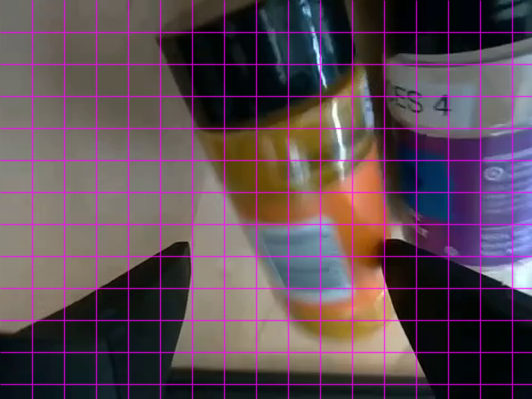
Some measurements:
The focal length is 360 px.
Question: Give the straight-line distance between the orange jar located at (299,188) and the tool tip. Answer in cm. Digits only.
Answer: 3.0

